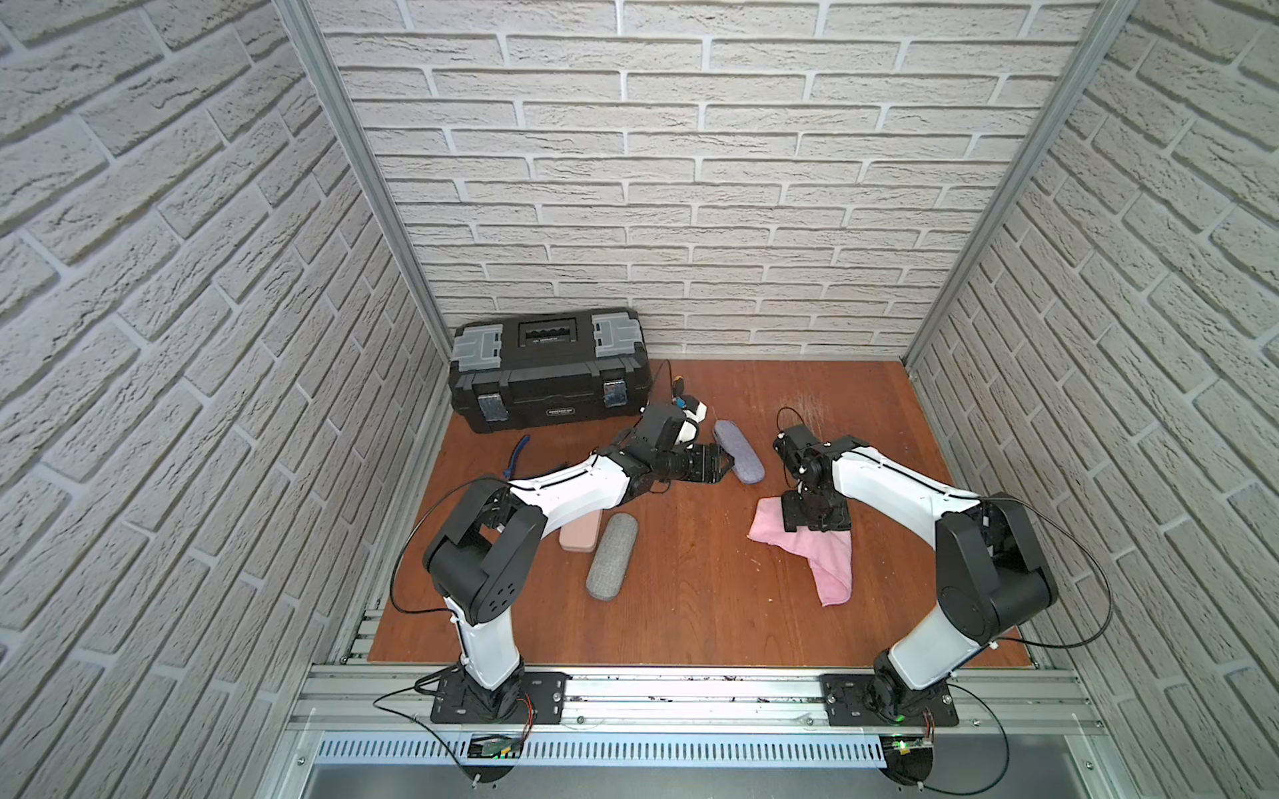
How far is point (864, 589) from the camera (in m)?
0.871
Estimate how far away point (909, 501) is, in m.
0.542
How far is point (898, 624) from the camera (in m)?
0.835
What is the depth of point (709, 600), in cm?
85.7
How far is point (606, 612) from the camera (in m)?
0.842
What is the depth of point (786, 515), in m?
0.825
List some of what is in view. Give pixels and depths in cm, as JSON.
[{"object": "grey felt eyeglass case", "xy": [613, 552], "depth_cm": 87.2}, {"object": "black plastic toolbox", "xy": [525, 374], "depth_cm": 97.2}]
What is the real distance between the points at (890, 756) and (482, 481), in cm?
71.9
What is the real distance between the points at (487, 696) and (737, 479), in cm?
58.0
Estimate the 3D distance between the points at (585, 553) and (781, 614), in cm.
36.6
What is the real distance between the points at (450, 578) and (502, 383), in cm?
52.5
